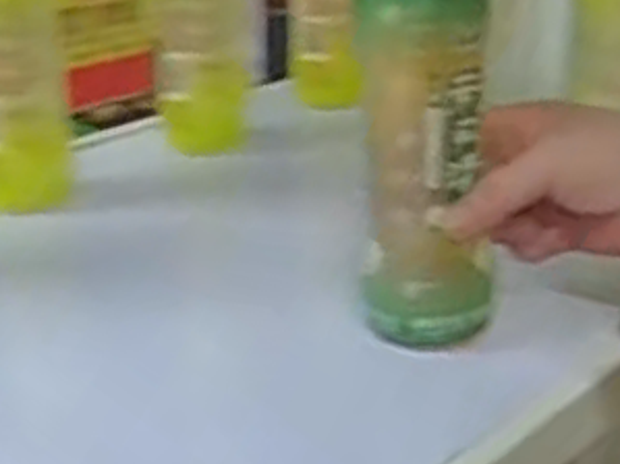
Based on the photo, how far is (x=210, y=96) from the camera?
93.9 cm

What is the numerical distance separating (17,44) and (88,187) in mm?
110

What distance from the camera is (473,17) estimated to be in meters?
0.58

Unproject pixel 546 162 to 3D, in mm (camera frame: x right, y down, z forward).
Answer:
(110, -32, 592)

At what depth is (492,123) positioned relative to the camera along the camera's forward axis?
61.9 centimetres

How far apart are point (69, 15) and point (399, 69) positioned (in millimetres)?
1782

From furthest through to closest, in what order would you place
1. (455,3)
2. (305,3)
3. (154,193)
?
(305,3) > (154,193) > (455,3)

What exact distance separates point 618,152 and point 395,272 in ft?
0.39

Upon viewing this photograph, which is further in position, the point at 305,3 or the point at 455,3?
the point at 305,3

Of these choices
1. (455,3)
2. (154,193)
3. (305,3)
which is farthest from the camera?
(305,3)

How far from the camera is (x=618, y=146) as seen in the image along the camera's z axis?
1.925 ft

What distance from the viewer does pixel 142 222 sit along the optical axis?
2.792 ft

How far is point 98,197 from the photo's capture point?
2.792 feet

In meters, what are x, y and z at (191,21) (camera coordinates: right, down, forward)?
(-0.089, -0.157, 0.955)

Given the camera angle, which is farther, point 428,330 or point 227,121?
point 227,121

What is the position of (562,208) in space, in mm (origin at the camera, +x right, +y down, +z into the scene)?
(120, -11, 606)

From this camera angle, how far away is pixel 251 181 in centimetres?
92.2

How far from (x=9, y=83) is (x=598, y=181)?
392 millimetres

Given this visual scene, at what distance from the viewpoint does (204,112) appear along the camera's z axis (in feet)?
3.12

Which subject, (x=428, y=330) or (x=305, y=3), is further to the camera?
(x=305, y=3)

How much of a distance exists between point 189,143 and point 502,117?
40.2cm

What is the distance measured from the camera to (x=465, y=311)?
619 millimetres

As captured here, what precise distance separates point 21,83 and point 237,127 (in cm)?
21.3
